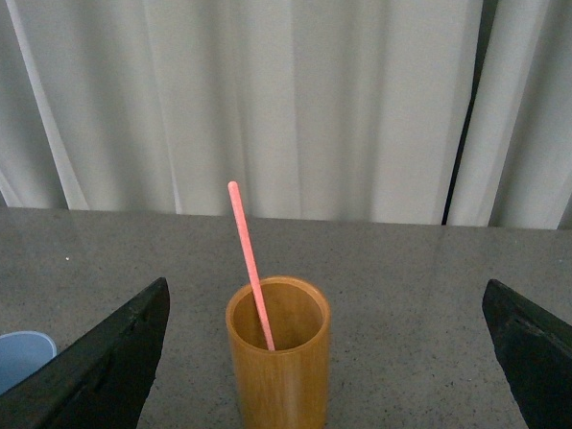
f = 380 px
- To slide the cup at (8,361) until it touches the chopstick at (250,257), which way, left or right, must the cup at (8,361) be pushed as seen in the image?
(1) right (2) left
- 1
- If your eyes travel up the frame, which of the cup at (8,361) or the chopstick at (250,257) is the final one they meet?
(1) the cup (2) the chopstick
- 2
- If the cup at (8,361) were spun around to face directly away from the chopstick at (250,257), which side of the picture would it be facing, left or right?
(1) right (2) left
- 2
